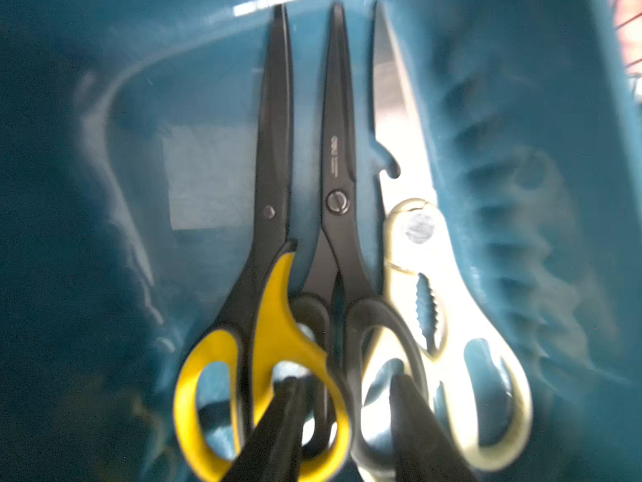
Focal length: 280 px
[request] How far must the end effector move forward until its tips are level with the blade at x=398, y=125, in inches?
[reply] 2.3 inches
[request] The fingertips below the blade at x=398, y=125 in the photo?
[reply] yes
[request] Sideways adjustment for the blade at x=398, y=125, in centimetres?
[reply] 2.3 centimetres right
